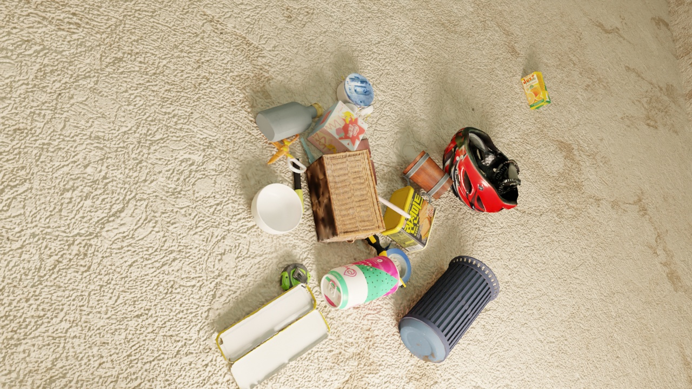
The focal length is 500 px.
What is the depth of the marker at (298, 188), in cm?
108.8
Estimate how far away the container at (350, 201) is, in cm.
108.1
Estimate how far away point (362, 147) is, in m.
1.204
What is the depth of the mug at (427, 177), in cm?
127.3
